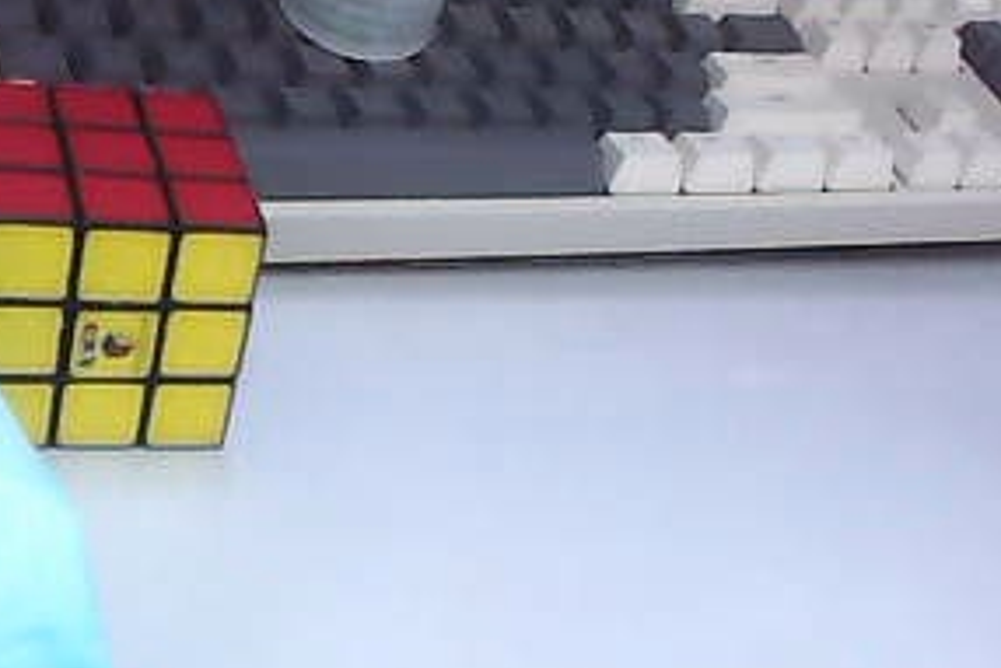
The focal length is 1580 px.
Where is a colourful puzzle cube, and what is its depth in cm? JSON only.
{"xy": [113, 211], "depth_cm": 30.0}
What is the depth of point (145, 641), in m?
0.30
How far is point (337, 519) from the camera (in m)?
0.34
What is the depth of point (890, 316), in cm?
45.6
